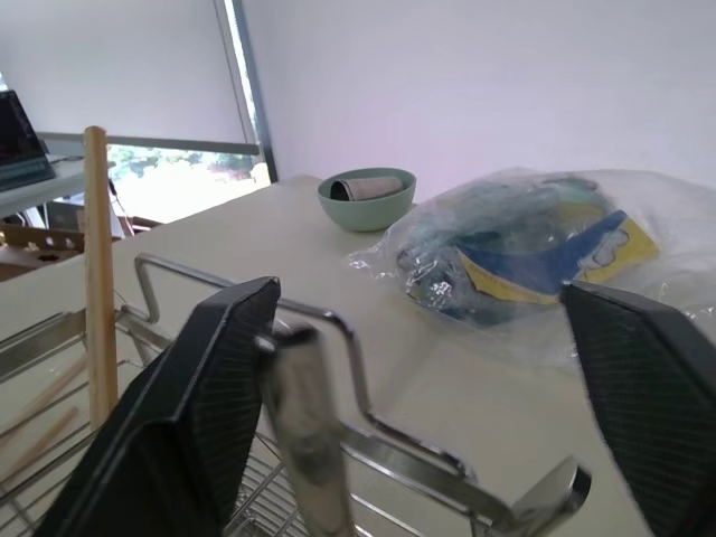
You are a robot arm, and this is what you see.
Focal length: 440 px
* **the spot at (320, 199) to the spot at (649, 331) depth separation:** 0.530 m.
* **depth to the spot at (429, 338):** 0.402 m.
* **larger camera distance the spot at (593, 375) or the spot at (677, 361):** The spot at (593, 375).
